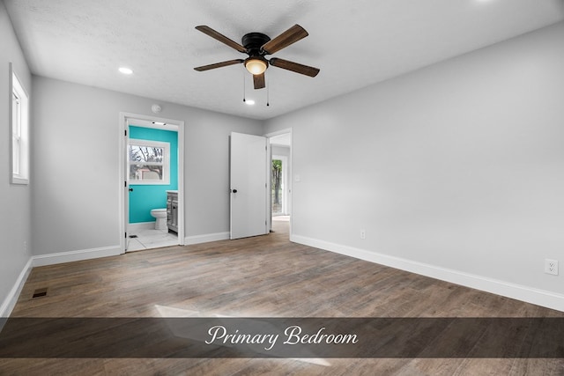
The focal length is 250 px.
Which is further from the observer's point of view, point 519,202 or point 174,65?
point 174,65

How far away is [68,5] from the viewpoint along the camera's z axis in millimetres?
2020

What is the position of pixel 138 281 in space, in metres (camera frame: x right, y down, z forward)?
(-1.61, 1.05, 2.85)

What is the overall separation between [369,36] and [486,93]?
1.38m

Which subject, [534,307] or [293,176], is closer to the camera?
[534,307]

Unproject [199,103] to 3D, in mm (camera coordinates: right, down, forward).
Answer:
(-1441, -1480, 4434)

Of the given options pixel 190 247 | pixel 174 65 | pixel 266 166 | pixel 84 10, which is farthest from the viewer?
pixel 266 166

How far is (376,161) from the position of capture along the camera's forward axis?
11.8 ft

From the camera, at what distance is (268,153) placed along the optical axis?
5664 mm

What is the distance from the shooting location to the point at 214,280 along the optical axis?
289 centimetres

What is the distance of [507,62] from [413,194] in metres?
1.60

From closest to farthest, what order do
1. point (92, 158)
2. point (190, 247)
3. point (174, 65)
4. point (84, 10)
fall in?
point (84, 10)
point (174, 65)
point (92, 158)
point (190, 247)

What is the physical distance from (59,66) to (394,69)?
160 inches

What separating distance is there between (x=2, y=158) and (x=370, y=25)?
10.7 ft

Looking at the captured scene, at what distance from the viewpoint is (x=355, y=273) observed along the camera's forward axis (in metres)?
3.14

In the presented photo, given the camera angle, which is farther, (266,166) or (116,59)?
(266,166)

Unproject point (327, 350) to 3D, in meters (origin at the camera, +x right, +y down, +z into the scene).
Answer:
(0.30, 1.08, 1.69)

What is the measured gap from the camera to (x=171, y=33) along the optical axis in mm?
2404

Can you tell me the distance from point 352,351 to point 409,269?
1.92 metres

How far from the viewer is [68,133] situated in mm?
3521

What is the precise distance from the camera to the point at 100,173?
3.76 metres

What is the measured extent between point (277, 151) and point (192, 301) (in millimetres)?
6785

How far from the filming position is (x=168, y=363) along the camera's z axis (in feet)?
5.10
